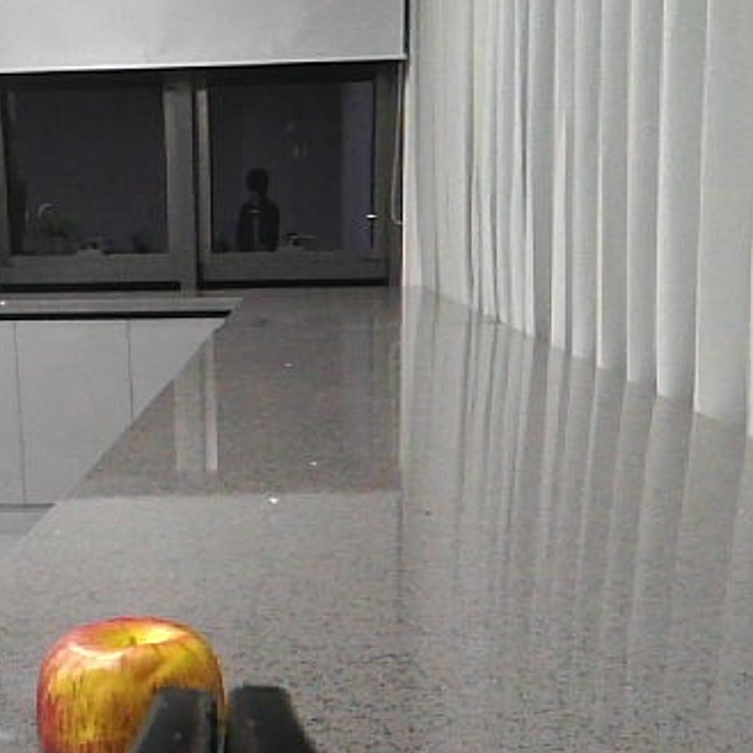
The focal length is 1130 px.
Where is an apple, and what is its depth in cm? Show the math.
Location: (108, 699)
Endpoints: (42, 748), (190, 629)
Apparent span = sqrt((190 - 42)**2 + (748 - 629)**2) = 190 px
Real span ~ 7.1 cm
Depth = focal length * real span / apparent span = 1130 * 7.1 / 190 = 42.2 cm
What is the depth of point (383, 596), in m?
0.672
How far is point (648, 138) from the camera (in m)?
1.498
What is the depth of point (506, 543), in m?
0.779
